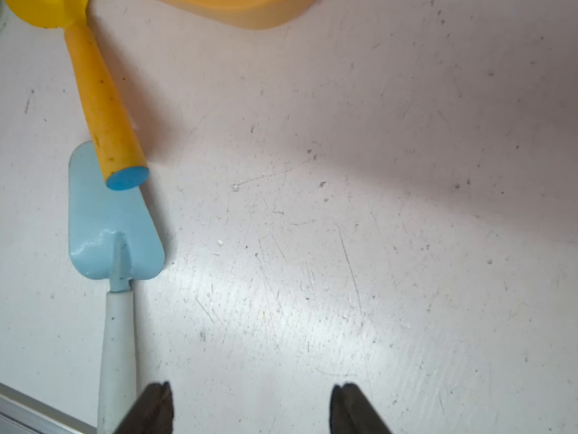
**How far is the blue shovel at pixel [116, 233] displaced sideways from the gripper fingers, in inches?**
3.9 inches to the left.

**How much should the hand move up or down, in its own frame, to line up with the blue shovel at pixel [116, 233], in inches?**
1.2 inches down.

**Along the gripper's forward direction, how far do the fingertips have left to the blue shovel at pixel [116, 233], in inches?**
5.5 inches.

